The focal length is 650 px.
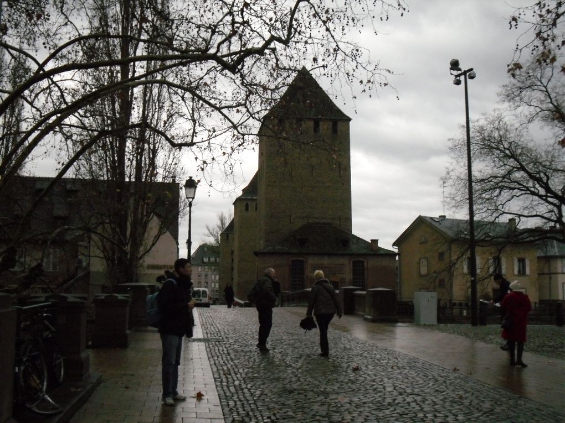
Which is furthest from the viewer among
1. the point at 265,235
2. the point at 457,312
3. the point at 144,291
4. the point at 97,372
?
the point at 265,235

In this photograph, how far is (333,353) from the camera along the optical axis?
44.0 feet

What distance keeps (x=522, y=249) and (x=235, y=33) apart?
23.6m

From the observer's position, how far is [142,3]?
11.5 meters

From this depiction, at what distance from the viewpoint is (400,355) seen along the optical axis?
13242mm

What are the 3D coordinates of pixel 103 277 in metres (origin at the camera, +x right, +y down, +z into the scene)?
(-9.58, 3.55, 34.97)

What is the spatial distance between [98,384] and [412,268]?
64.8 m

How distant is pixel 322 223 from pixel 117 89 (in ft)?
171

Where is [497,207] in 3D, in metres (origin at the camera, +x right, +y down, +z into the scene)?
(9.64, -0.20, 29.30)

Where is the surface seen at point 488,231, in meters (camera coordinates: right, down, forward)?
(9.50, 0.95, 30.17)

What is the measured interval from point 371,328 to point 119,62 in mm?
12345

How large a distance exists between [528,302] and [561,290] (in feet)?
217

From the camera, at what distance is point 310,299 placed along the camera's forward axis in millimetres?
13297

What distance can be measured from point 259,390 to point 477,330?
13.7 m

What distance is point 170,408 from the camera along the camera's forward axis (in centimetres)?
761

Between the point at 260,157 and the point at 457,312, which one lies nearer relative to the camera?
the point at 457,312

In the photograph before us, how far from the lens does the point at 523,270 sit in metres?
67.8

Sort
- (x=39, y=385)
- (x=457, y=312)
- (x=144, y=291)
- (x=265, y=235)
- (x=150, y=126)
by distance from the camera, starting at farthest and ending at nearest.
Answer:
(x=265, y=235) → (x=457, y=312) → (x=144, y=291) → (x=150, y=126) → (x=39, y=385)

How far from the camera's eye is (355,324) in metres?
21.6

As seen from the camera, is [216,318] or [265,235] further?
[265,235]

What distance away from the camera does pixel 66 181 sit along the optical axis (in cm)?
3578

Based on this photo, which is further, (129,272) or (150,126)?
(129,272)

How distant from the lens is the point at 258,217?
226ft
